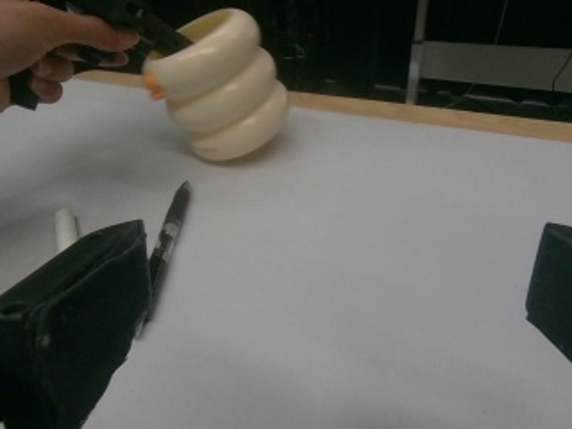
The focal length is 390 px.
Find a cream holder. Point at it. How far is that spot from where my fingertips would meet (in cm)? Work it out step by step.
Where the fingertips would meet: pixel (328, 236), depth ≈ 11.2 cm
Cream holder: pixel (220, 88), depth ≈ 30.6 cm
Forward = object depth − fingertip depth = 30.6 − 11.2 = 19.4 cm
Right of the fingertips ≈ -7.0 cm
Down from the fingertips ≈ -10.6 cm
Straight-line distance = √(forward² + right² + down²) = √(19.4² + (-7.0)² + (-10.6)²) = 23.2 cm
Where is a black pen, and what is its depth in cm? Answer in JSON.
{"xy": [159, 258], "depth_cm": 24.6}
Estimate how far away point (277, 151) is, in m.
0.37
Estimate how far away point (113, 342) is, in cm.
7.2
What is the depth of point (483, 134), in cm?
37.8
